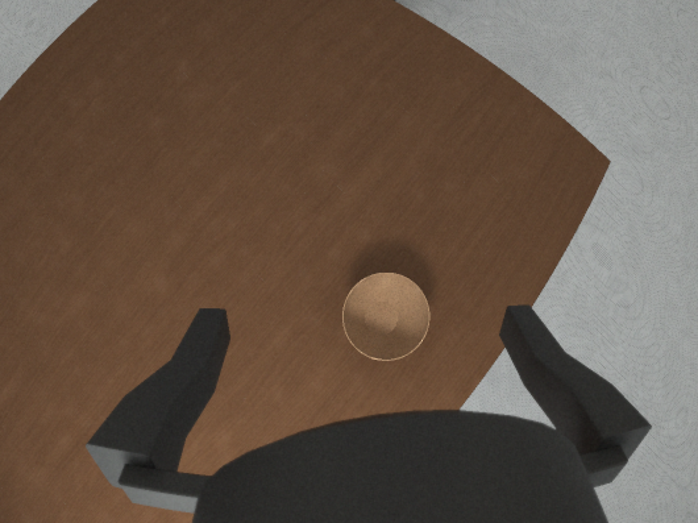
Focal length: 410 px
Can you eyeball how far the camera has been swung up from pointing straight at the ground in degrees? 11 degrees
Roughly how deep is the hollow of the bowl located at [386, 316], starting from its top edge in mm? 48 mm
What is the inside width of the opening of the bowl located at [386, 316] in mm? 96 mm
